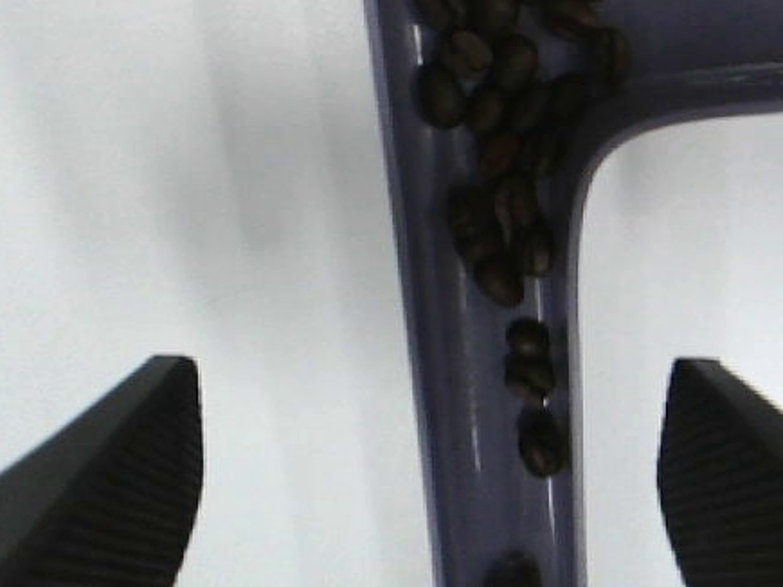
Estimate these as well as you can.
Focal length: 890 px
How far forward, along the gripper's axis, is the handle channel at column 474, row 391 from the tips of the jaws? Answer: 49 millimeters
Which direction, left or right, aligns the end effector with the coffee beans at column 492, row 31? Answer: Right
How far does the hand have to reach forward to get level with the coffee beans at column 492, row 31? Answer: 51 millimeters
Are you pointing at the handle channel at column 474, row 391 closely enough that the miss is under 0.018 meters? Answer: No
